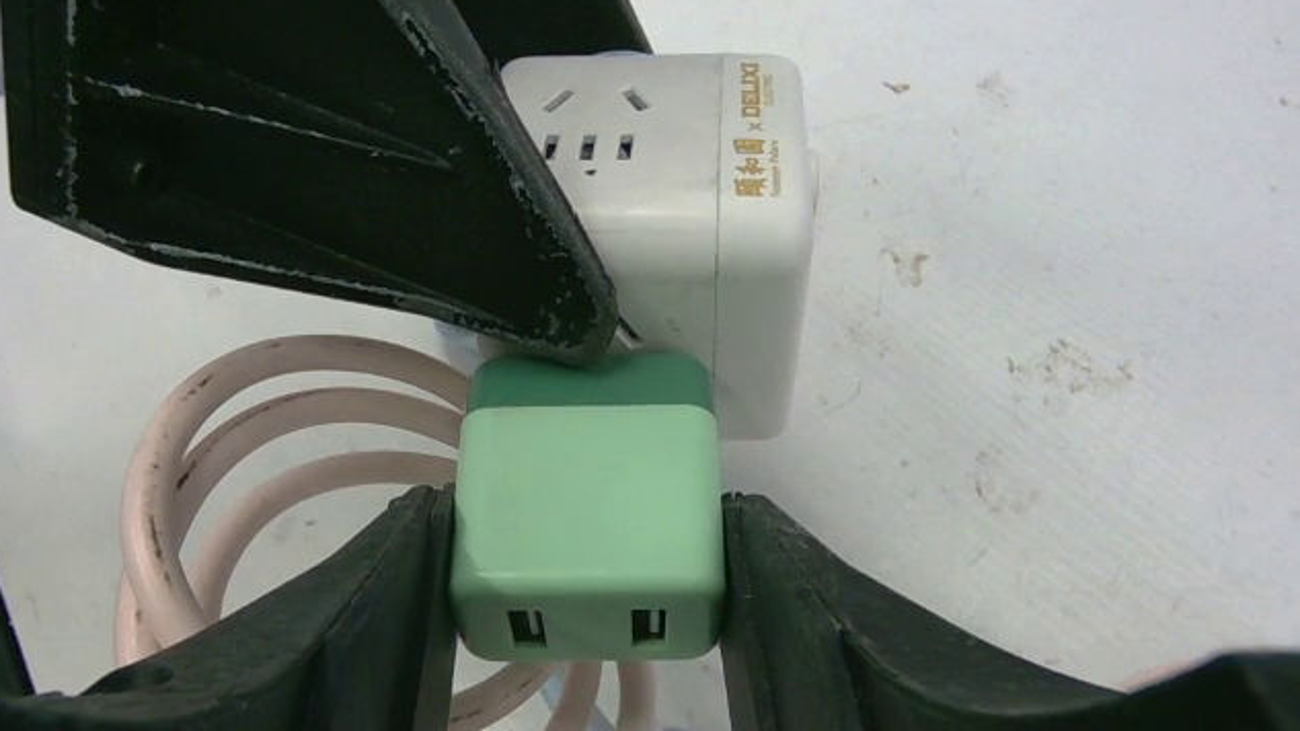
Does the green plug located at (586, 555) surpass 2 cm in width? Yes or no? yes
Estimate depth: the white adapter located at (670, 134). ~14.4 cm
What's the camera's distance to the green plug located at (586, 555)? ~12.5 cm
